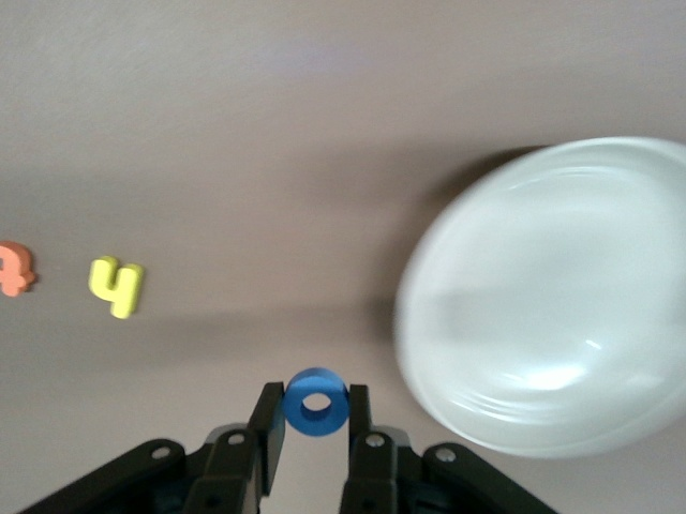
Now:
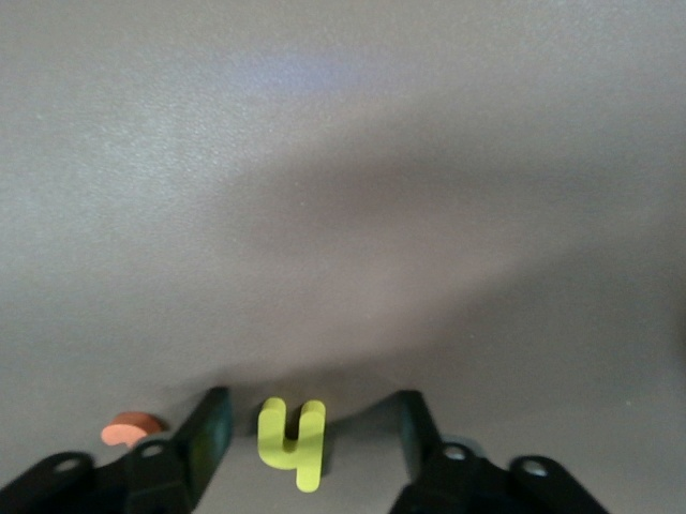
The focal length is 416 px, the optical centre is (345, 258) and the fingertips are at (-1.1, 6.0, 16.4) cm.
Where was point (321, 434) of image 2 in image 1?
[135, 286]
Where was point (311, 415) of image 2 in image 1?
[130, 271]
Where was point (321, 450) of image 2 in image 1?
[134, 296]
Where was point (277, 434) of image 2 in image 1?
[103, 276]
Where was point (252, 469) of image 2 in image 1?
[81, 293]
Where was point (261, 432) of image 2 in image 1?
[92, 272]
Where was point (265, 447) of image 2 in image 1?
[93, 282]
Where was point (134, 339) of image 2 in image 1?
[20, 195]
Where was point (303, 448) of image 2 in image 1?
[121, 291]
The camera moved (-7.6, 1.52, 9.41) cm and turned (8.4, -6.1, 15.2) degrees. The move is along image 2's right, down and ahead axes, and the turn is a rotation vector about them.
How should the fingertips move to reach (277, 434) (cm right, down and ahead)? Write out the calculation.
Same point in image 1: (103, 276)
Lens distortion: small
Corrected for the turn = (103, 276) rotated by (-8.4, 6.1, -15.2) degrees = (173, 391)
Disparity in x = 173 − 277 = -104 px
Pixels from centre = 173 − 345 = -172 px
Depth = (focal length × move right − pixels from centre × move ahead) ÷ disparity = (416 × (-7.6) − (-172) × 9.41) ÷ (-104) = (-3161.6 − (-1618.52)) ÷ (-104) = -1543.08 ÷ (-104) = 14.8 cm
Right of the camera = (x − centre x) × depth ÷ focal length = (277 − 345) × 14.8 ÷ 416 = -2.4 cm
Down from the camera = (y − centre y) × depth ÷ focal length = (434 − 258) × 14.8 ÷ 416 = 6.3 cm
From the fingertips = (right, down, depth) − fingertips = (-2.4, 6.3, 14.8) − (-1.1, 6.0, 16.4) = (-1.3, 0.3, -1.6) cm
Would closing now pinch that exact spot? yes
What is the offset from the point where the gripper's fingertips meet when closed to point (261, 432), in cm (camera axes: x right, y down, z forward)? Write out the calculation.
Same point in image 1: (92, 272)
Lens distortion: small
Corrected for the turn = (92, 272) rotated by (-8.4, 6.1, -15.2) degrees = (163, 389)
Disparity in x = 163 − 261 = -98 px
Pixels from centre = 163 − 345 = -182 px
Depth = (focal length × move right − pixels from centre × move ahead) ÷ disparity = (416 × (-7.6) − (-182) × 9.41) ÷ (-98) = (-3161.6 − (-1712.62)) ÷ (-98) = -1448.98 ÷ (-98) = 14.8 cm
Right of the camera = (x − centre x) × depth ÷ focal length = (261 − 345) × 14.8 ÷ 416 = -3.0 cm
Down from the camera = (y − centre y) × depth ÷ focal length = (432 − 258) × 14.8 ÷ 416 = 6.2 cm
From the fingertips = (right, down, depth) − fingertips = (-3.0, 6.2, 14.8) − (-1.1, 6.0, 16.4) = (-1.9, 0.2, -1.6) cm
Would closing now pinch that exact spot? yes
